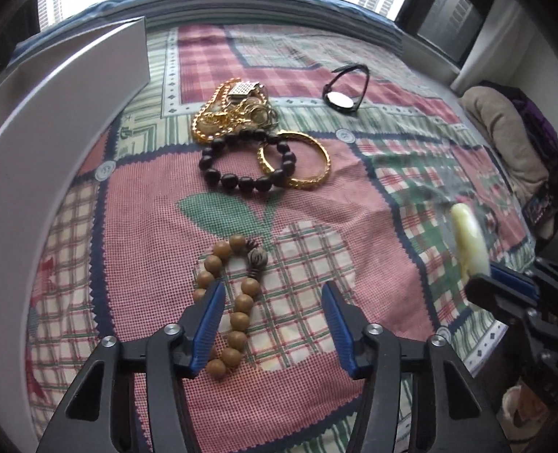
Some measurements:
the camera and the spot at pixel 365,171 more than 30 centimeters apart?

nope

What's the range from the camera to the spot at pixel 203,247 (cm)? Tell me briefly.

The distance between the lens and the spot at pixel 203,247 is 14.5 centimeters.

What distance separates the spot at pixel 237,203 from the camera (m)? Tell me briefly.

The distance from the camera to the spot at pixel 237,203 is 0.165 meters.

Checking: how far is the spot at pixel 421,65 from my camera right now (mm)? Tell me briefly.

The depth of the spot at pixel 421,65 is 581 millimeters.

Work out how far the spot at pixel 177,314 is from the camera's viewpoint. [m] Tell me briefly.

The range from the camera to the spot at pixel 177,314 is 0.121 meters.

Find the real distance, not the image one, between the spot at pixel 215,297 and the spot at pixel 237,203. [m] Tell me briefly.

Straight-line distance, the spot at pixel 215,297 to the spot at pixel 237,203: 0.083 meters.

